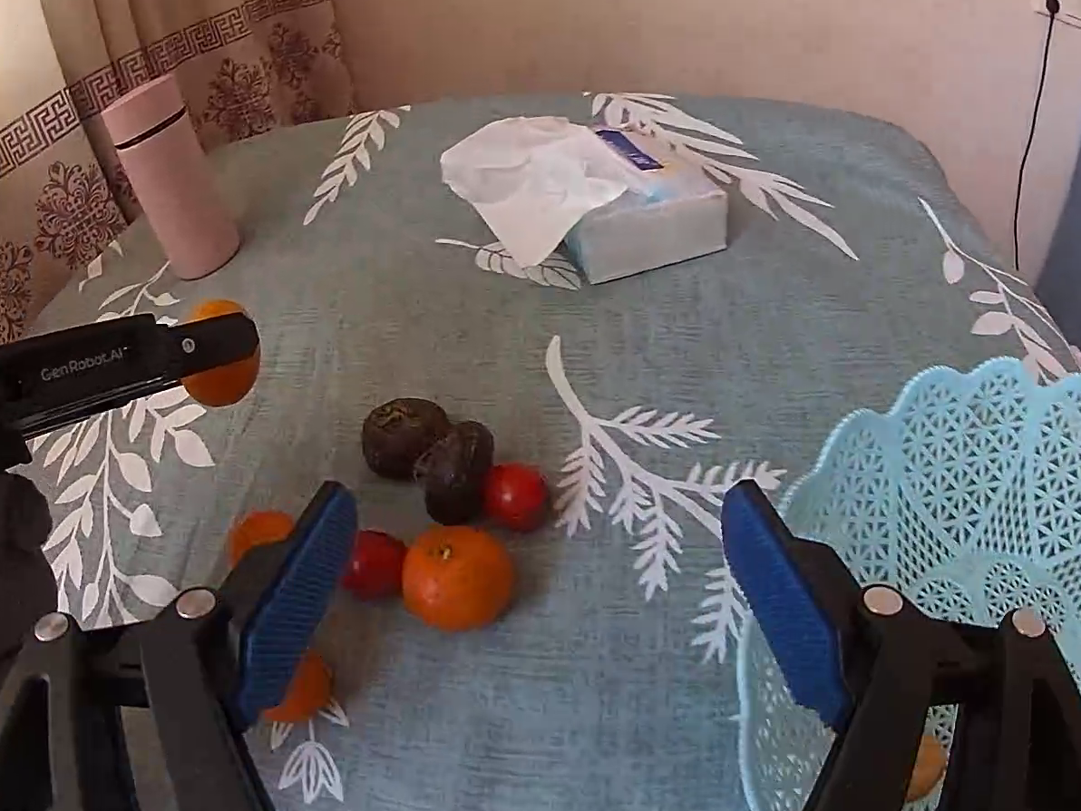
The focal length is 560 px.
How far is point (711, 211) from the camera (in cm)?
30.7
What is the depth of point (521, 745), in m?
0.15
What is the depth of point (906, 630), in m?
0.06
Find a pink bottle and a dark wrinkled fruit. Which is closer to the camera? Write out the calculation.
Pink bottle: at (150, 123), depth ≈ 30.8 cm
Dark wrinkled fruit: at (406, 426), depth ≈ 23.7 cm
Depths: 23.7 < 30.8
Closer to the camera: dark wrinkled fruit
